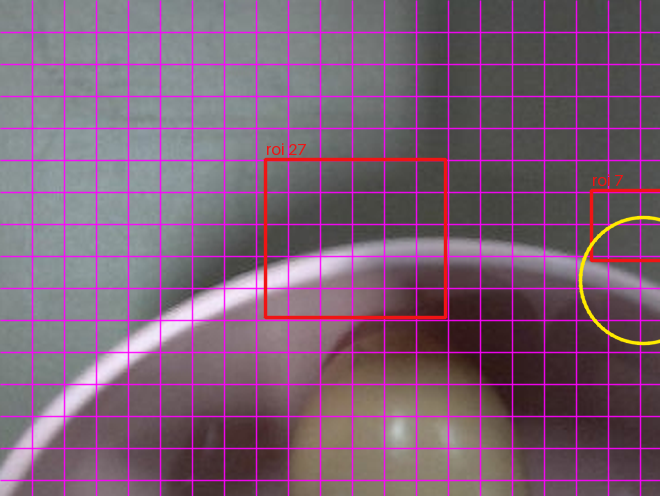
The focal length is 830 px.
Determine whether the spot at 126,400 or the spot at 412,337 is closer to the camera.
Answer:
spot at 126,400
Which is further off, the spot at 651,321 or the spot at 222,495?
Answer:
spot at 222,495
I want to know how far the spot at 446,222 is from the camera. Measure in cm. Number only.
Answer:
15.8
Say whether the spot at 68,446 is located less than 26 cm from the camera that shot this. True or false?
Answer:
True.
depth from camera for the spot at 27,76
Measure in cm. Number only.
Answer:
15.0
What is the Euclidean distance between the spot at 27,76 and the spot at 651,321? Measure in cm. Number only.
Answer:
11.3
